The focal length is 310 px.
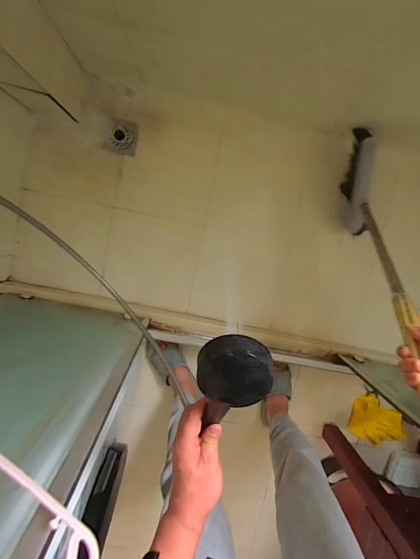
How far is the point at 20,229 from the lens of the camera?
955mm

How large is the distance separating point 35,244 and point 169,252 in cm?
43.0

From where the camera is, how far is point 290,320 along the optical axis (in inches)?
44.00

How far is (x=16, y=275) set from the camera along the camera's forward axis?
3.393ft

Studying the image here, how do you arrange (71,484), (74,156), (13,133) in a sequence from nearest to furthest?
(71,484) < (13,133) < (74,156)

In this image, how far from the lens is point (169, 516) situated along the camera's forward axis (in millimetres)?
371

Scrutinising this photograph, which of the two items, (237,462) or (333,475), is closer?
(333,475)

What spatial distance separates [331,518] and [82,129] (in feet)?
3.847

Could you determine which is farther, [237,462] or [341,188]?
[237,462]

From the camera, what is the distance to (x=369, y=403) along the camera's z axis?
1.173 m

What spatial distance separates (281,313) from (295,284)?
120mm

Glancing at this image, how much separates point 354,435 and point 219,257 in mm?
867

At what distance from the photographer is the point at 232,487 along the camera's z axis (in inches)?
46.06

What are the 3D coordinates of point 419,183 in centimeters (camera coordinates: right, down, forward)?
(71.7, -33.0, 104.6)

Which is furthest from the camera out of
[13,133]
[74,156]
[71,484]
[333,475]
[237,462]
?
[237,462]

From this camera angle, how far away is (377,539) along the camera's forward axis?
814mm

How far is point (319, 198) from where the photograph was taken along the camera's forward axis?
3.444ft

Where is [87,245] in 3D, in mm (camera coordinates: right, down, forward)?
(-403, -114, 1009)

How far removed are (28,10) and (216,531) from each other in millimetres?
1135

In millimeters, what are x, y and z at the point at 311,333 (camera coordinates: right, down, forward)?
(374, 200, 1129)

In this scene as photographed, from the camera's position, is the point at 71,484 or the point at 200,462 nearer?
the point at 71,484

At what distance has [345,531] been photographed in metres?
0.568

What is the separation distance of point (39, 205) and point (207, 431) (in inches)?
33.60
